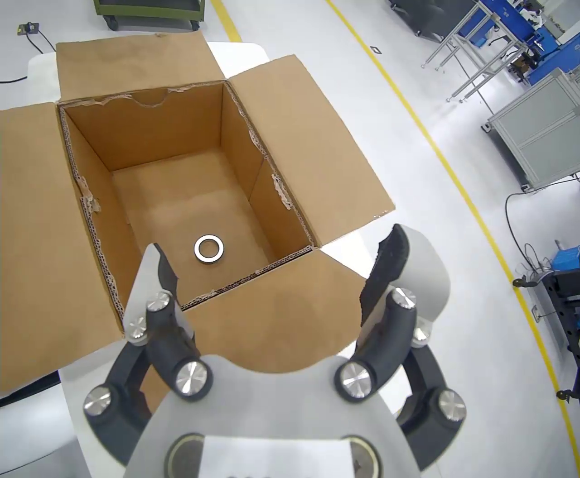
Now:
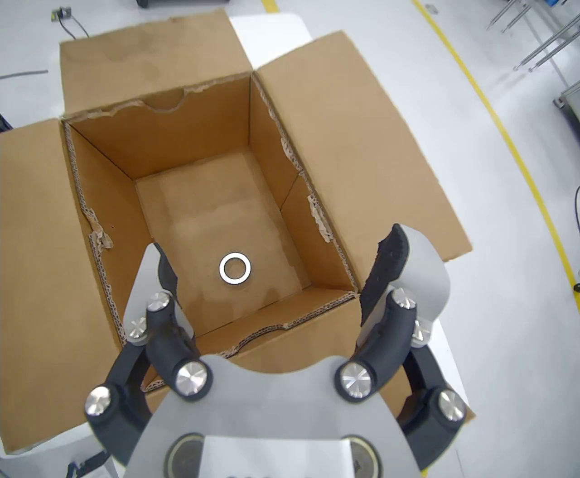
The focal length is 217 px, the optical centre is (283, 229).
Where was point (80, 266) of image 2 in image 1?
[73, 222]
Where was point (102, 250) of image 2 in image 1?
[92, 212]
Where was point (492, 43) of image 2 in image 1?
[427, 79]
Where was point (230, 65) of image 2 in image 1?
[207, 74]
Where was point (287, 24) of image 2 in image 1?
[251, 51]
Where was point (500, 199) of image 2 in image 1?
[440, 208]
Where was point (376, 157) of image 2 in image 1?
[323, 144]
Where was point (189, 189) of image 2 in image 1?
[164, 180]
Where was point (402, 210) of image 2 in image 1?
[344, 181]
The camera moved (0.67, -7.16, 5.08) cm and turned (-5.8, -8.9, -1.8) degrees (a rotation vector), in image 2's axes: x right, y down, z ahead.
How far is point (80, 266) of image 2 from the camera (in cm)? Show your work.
In image 1: (73, 222)
Lens distortion: too large to triangulate
Depth by eye ≈ 19.0 cm
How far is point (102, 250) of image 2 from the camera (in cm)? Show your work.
In image 1: (92, 212)
Lens distortion: too large to triangulate
Depth by eye ≈ 20.7 cm
